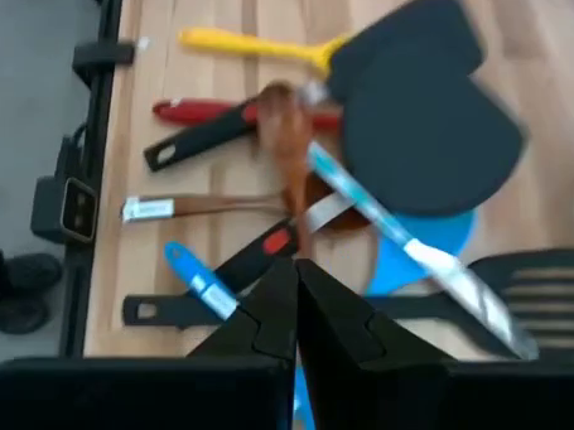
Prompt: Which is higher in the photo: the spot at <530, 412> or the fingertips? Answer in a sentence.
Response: In the photo, the fingertips appear higher than the spot at <530, 412>.

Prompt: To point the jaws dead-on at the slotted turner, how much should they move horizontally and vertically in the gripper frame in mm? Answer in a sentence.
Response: You point straight at the slotted turner after moving 212 mm right and 104 mm down.

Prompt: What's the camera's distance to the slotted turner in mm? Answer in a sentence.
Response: Relative to the camera, the slotted turner sits at a depth of 295 mm.

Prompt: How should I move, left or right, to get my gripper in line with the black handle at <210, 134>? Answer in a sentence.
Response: In this image, the black handle at <210, 134> sits on the gripper's left.

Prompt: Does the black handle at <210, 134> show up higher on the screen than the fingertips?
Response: Yes.

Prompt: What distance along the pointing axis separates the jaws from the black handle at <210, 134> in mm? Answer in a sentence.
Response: Only counting the approach direction, the black handle at <210, 134> is forward of the fingertip plane by 246 mm.

